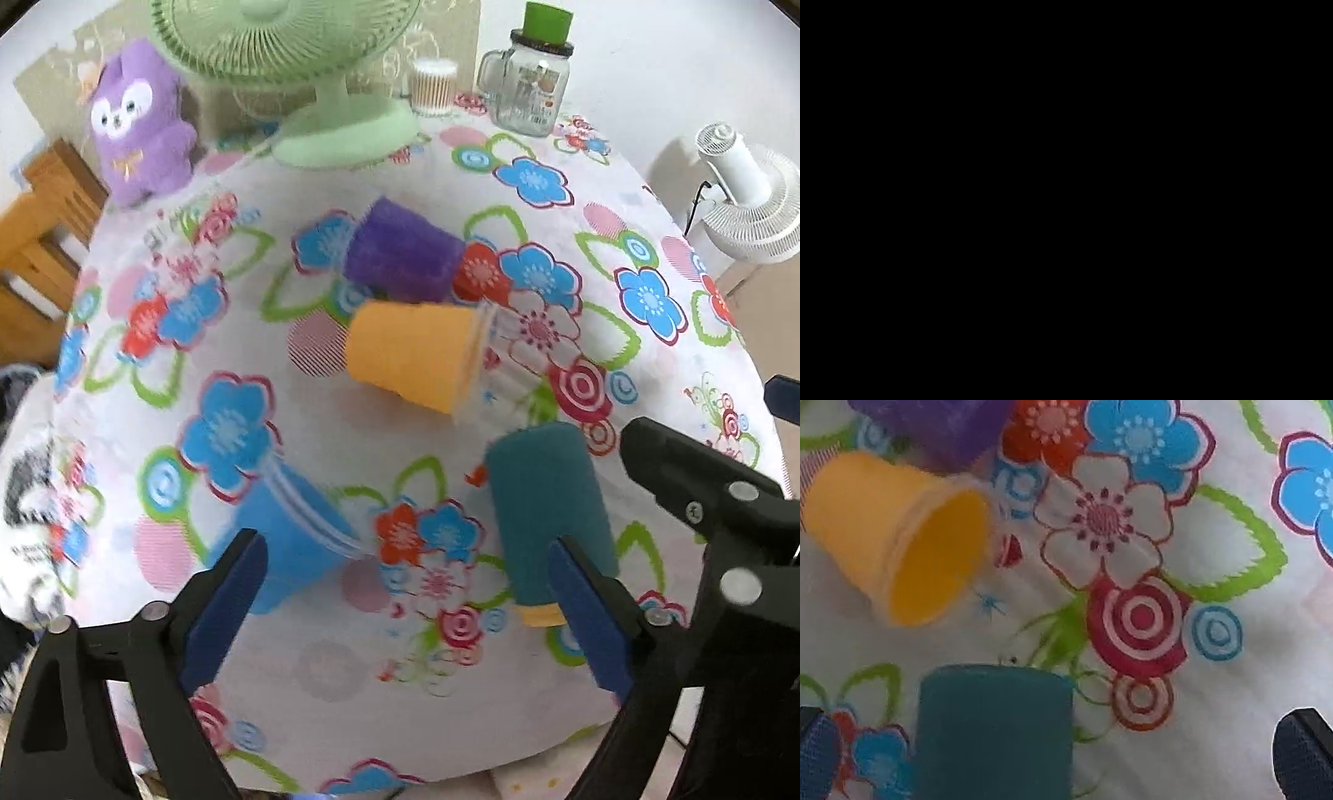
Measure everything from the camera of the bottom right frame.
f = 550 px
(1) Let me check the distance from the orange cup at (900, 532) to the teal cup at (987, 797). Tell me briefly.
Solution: Best guess: 106 mm.
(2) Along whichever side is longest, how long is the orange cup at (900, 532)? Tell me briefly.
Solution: Maybe 92 mm.
